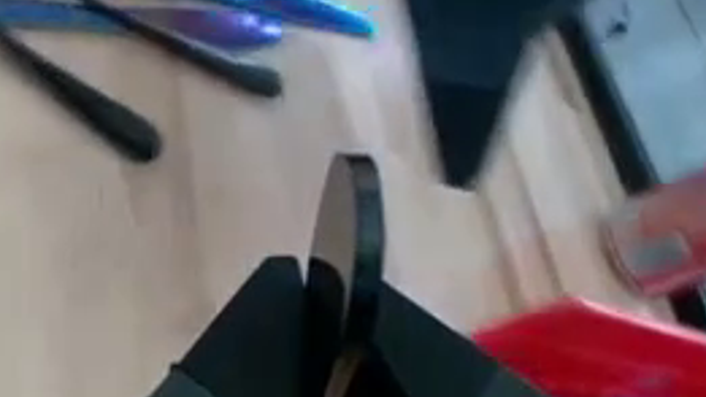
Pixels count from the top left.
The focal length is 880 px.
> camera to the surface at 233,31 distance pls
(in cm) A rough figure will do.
40 cm.
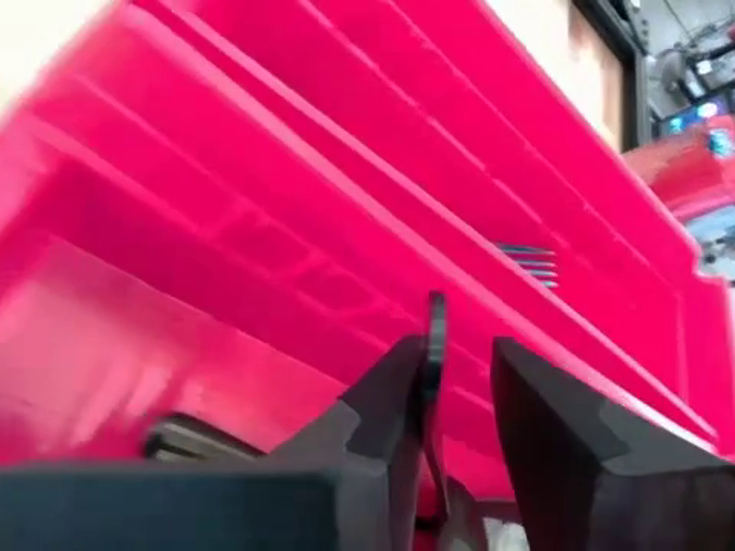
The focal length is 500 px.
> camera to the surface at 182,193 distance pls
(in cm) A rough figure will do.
13 cm.
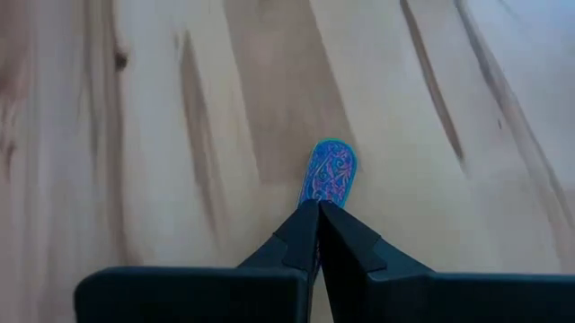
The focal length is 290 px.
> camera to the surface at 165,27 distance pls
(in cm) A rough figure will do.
14 cm.
